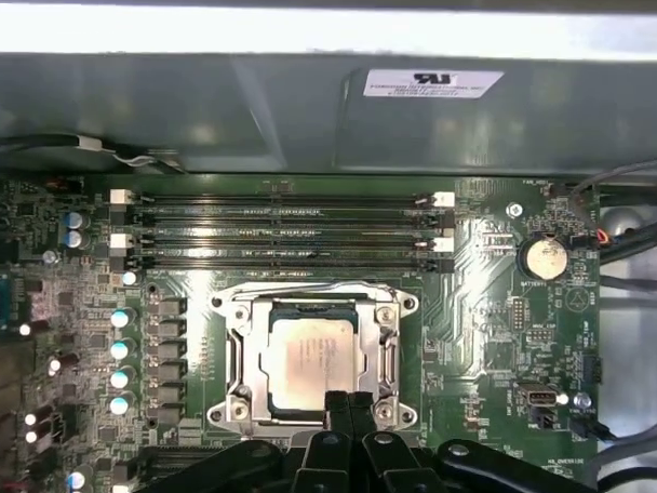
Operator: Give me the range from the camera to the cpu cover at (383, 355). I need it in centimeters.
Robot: 20.5
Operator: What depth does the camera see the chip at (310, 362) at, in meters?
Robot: 0.202
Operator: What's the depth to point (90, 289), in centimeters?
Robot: 20.7
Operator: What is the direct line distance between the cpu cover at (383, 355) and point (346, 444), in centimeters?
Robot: 9.7
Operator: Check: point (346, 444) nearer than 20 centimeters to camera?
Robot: Yes
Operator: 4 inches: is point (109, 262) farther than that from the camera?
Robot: Yes
